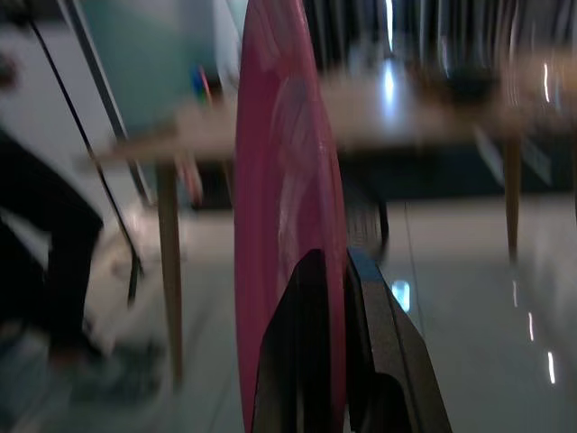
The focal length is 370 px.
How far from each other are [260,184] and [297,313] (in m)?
0.115

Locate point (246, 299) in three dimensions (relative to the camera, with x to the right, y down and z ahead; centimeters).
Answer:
(-2.2, 4.7, 19.7)

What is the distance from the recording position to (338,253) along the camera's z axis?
7.7 centimetres

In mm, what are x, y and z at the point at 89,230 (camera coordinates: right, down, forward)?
(-541, 51, 1008)

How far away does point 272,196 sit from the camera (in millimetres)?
168

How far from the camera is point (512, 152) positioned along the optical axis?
1191mm

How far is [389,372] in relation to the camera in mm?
63

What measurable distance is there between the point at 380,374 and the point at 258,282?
12.8 centimetres

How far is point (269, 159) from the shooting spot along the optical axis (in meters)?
0.166

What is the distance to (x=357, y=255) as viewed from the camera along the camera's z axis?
8.4 centimetres

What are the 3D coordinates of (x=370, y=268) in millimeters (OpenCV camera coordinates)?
(18, 12, 81)

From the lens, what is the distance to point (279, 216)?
16.4cm

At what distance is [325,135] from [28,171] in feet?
3.581

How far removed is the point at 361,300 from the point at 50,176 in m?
1.107

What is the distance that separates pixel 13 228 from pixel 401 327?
1.144m

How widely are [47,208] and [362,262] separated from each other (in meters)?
1.085

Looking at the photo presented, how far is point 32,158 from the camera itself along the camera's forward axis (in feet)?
3.147

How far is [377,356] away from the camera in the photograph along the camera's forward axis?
6.4cm
